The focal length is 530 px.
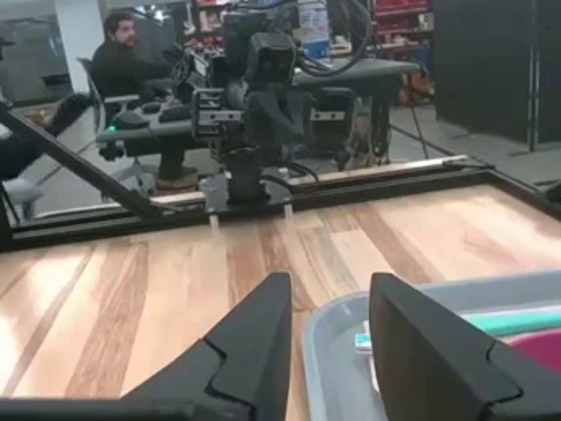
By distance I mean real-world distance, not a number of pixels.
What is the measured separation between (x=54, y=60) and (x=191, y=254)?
168.11 inches

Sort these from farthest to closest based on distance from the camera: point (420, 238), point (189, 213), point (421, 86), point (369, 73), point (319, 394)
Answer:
1. point (421, 86)
2. point (369, 73)
3. point (189, 213)
4. point (420, 238)
5. point (319, 394)

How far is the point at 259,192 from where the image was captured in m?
0.771

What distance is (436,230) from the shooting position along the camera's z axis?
652 mm

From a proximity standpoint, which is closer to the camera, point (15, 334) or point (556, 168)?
point (15, 334)

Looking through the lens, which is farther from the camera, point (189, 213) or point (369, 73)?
point (369, 73)

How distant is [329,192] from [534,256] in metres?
0.319

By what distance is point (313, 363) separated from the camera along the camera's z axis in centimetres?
39.1

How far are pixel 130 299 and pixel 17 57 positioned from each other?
14.692ft

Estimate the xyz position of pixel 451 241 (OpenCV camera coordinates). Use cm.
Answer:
(19.9, 3.6, 61.5)

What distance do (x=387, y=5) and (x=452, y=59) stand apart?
0.762 m

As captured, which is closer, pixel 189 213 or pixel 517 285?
pixel 517 285

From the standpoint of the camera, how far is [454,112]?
481.0cm

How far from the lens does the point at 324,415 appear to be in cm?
34.0

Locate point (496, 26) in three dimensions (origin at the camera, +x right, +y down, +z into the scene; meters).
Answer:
(1.665, -1.415, 4.023)

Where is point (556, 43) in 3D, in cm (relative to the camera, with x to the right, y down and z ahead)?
(196.8, -119.3, 371.5)

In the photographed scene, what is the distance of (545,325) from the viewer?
0.418 meters

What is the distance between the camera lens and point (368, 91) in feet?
4.164

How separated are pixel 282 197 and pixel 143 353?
35.9 cm

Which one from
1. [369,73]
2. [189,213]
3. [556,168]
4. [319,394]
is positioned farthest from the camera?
[556,168]

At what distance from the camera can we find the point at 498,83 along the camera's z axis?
4172 mm

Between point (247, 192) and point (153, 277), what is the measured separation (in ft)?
0.693

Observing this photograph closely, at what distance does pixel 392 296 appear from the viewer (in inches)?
3.68
